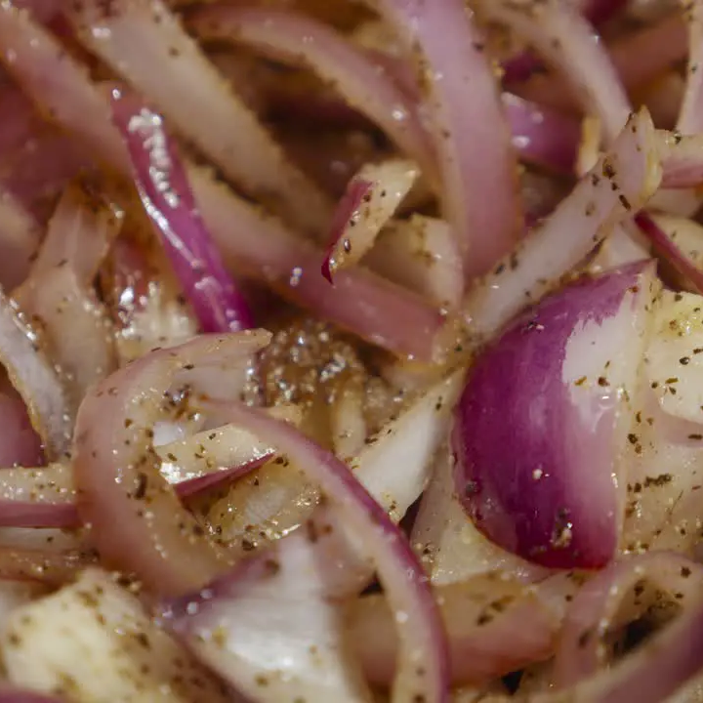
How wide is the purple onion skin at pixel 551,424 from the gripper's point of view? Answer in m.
about 0.019 m

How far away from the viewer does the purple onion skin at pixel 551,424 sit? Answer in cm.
about 16.2 cm

